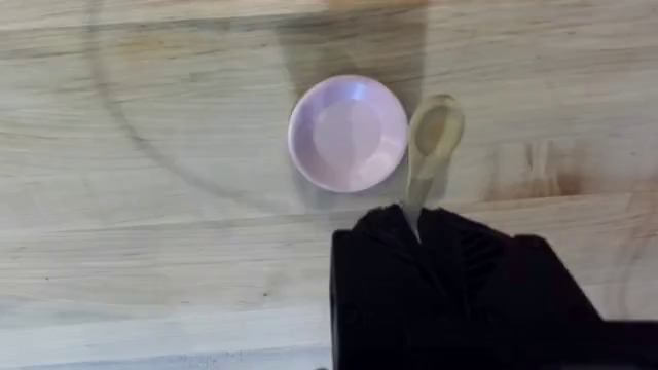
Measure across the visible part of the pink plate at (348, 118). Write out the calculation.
Physical span: about 7.7 cm
Edge pixels: (347, 75), (347, 191)
Span in the image = 191 - 75 = 116 px
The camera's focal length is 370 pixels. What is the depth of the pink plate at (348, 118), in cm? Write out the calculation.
Distance = focal length * physical span / span in the image = 370 * 7.7 / 116 = 24.6 cm
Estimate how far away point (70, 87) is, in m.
0.232
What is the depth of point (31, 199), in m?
0.263
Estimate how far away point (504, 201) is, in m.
0.285
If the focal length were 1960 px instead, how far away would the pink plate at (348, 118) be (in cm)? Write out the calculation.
Distance = focal length * physical span / span in the image = 1960 * 7.7 / 116 = 130.1 cm
